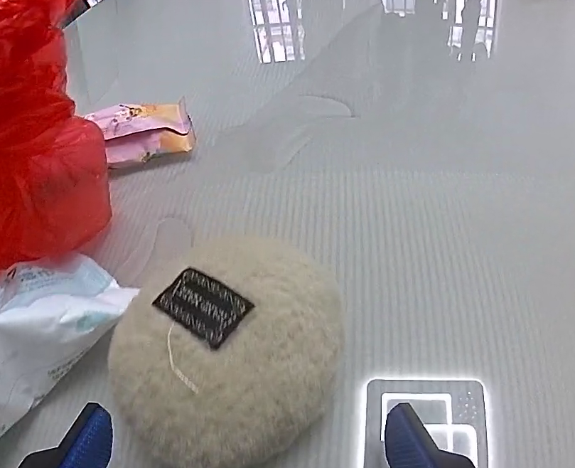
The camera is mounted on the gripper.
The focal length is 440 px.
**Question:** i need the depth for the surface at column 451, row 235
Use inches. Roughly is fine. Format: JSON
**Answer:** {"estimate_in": 7}

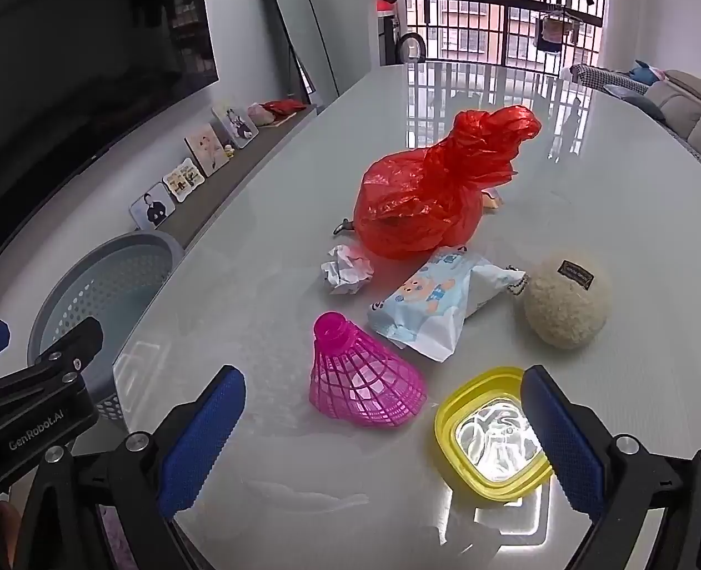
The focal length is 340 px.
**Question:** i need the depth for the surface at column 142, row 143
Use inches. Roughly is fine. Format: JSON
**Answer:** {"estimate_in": 40}

